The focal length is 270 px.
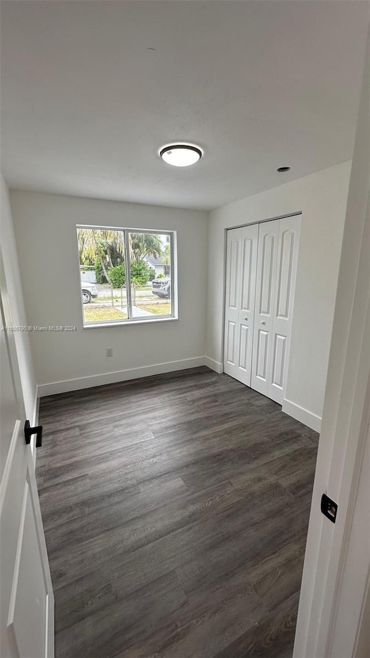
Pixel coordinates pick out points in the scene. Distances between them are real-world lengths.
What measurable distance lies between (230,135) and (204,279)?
242 centimetres

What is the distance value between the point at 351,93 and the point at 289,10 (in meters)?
0.60

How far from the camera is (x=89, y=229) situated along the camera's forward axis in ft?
10.9

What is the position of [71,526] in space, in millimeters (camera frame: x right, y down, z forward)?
(-695, 1214, 1650)

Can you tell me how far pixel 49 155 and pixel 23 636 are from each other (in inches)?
97.9

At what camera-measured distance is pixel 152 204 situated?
3471 millimetres

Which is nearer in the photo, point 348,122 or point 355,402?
point 355,402

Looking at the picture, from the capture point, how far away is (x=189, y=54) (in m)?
1.06

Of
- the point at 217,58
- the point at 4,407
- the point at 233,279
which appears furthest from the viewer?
the point at 233,279

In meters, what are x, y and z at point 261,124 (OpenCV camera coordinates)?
(0.44, -1.18, 1.55)

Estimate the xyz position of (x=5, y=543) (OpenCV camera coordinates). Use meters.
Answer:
(-0.40, 0.48, 0.60)

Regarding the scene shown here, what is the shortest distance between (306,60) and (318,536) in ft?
5.66

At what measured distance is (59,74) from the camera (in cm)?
117

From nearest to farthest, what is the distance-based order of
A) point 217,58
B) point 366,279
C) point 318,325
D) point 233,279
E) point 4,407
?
point 366,279 < point 4,407 < point 217,58 < point 318,325 < point 233,279

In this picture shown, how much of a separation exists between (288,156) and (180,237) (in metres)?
1.92

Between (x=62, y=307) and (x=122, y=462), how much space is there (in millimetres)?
1963

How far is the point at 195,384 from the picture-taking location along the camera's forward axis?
3660mm

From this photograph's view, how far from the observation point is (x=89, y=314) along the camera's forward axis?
3.50m

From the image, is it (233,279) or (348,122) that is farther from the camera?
(233,279)

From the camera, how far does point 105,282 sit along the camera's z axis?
352 cm

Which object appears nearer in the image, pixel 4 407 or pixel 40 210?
pixel 4 407

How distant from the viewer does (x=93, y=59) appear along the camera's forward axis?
109 centimetres

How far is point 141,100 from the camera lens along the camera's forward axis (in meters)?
1.34
